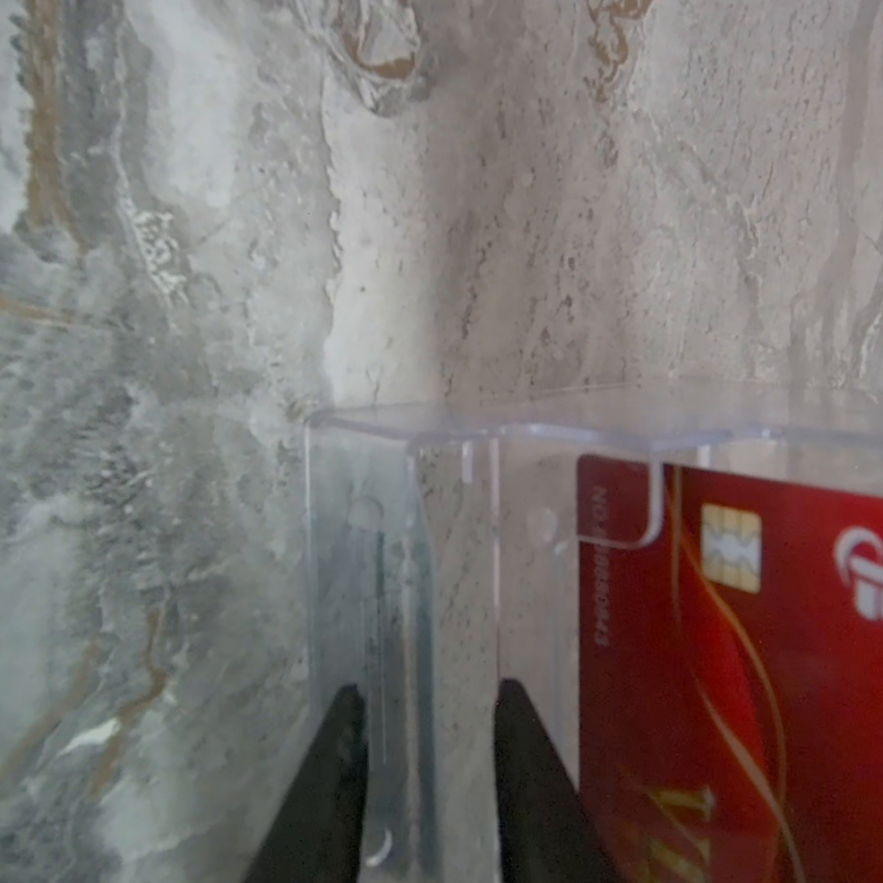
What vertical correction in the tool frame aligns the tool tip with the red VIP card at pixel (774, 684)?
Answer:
up: 1.5 cm
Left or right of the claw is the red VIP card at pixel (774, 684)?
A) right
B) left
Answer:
A)
